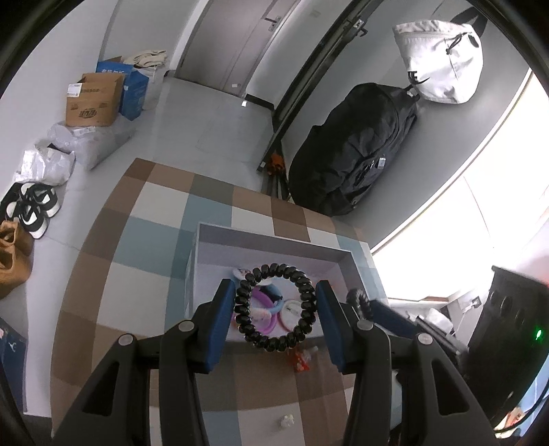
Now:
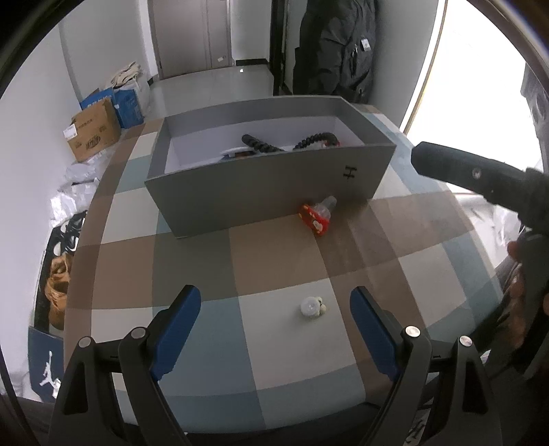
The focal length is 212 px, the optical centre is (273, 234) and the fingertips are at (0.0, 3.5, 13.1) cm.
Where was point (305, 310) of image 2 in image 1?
[284, 425]
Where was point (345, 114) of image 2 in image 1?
[344, 261]
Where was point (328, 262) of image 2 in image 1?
[299, 390]
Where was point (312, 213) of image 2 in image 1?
[300, 359]
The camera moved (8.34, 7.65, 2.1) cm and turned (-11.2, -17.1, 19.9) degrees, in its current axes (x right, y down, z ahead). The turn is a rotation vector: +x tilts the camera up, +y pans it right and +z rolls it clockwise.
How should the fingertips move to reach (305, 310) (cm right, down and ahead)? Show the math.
Match in image 1: (284, 425)
Lens distortion: too large to triangulate
Depth by eye ~ 12.1 cm
Right of the camera ~ 1.9 cm
Down from the camera ~ 4.6 cm
Offset = (right, down, depth) - fingertips = (1.9, 4.6, 12.1) - (0.0, 3.5, 13.1) = (1.9, 1.1, -1.0) cm
If I closed now, would that point be between the fingertips? yes
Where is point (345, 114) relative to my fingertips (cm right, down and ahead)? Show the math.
Match in image 1: (344, 261)
Lens distortion: significant, but it mostly cancels in the depth
With the camera's turn undone = (344, 261) rotated by (11.2, 17.1, -19.9) degrees = (423, 178)
Disparity in x = 423 - 345 = 78 px
Pixels from centre = 423 - 273 = 150 px
Depth = (focal length * move right - pixels from centre * move ahead) / disparity = (212 * 8.34 - 150 * 2.1) / 78 = (1768.08 - 315) / 78 = 1453.08 / 78 = 18.6 cm
Right of the camera ~ 7.5 cm
Down from the camera ~ -12.4 cm
Offset = (right, down, depth) - fingertips = (7.5, -12.4, 18.6) - (0.0, 3.5, 13.1) = (7.5, -15.9, 5.5) cm
If I closed now, would that point be between the fingertips? no
